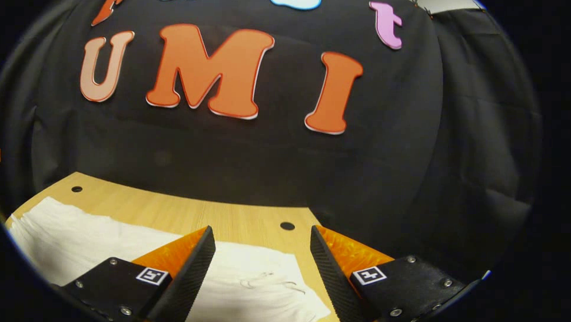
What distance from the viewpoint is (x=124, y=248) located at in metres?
0.282

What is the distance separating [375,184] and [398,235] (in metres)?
0.319

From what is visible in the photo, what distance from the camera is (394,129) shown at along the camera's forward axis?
66.9 cm

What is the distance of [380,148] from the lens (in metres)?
0.690

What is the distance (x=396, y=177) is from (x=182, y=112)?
2.988 feet

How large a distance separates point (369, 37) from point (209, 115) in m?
0.635

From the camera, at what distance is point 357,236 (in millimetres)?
802

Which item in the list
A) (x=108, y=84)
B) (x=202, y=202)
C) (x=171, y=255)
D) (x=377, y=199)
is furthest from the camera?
(x=377, y=199)

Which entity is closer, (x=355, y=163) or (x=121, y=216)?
(x=121, y=216)

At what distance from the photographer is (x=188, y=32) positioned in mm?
357

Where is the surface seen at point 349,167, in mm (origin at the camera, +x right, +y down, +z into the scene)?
(245, 29, 689)

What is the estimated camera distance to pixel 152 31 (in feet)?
1.050

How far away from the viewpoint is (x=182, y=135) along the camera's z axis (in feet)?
1.614

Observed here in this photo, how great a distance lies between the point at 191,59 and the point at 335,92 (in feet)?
1.466

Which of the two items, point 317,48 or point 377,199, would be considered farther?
point 377,199

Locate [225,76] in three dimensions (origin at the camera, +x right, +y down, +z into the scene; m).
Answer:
(-0.159, -0.262, 0.447)

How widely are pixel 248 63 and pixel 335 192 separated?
61.1cm

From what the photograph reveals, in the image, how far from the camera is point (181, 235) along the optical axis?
42.7 centimetres

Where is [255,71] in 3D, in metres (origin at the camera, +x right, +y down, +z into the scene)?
(-0.076, -0.281, 0.460)

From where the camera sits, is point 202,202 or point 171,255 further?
point 202,202

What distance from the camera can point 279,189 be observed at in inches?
26.01

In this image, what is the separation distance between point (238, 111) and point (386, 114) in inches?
21.36

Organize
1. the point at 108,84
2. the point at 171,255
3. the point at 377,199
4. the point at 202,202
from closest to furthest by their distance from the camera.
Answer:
the point at 171,255 < the point at 108,84 < the point at 202,202 < the point at 377,199
